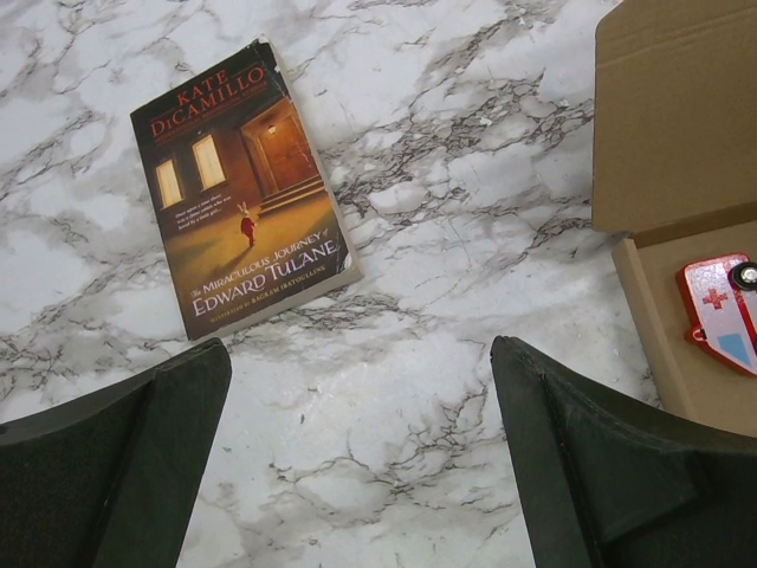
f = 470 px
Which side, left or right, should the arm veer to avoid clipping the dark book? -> right
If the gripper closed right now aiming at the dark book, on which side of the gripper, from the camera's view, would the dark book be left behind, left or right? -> left
